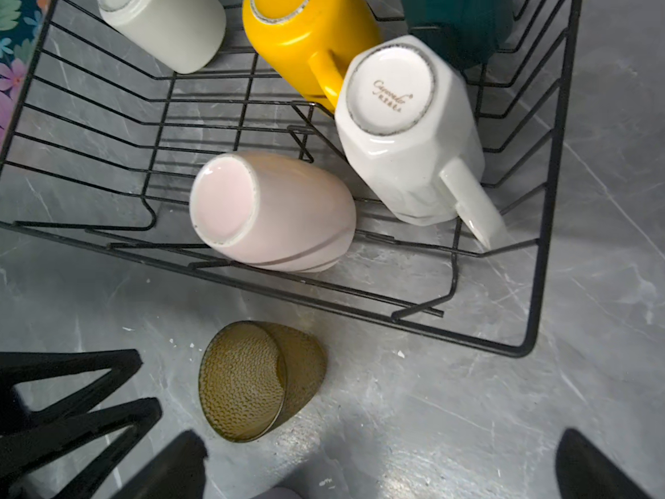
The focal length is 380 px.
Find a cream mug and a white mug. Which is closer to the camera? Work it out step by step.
Cream mug: at (272, 209), depth: about 22.8 cm
White mug: at (166, 9), depth: about 34.4 cm
Depths: 22.8 < 34.4
Closer: cream mug
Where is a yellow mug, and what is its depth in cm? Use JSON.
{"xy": [310, 26], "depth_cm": 23.8}
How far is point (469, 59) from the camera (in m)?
0.287
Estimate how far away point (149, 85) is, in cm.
46.9
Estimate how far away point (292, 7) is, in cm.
24.2
